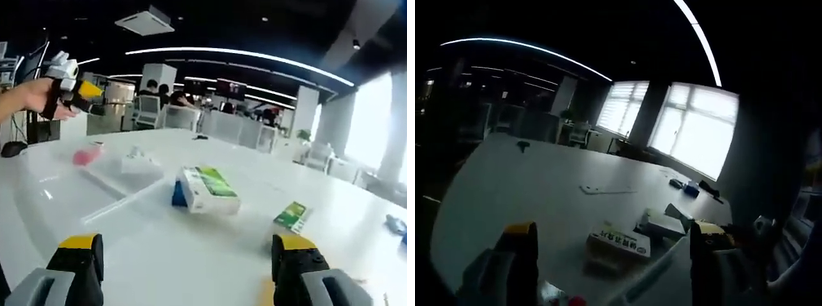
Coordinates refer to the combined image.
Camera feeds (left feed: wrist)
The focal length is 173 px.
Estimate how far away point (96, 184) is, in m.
0.317
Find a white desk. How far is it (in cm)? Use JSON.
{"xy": [177, 279], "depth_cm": 16.2}
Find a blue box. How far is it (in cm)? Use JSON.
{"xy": [178, 194], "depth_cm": 30.5}
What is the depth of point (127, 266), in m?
0.164
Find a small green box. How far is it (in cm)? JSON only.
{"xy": [291, 215], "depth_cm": 23.2}
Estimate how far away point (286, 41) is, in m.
2.430
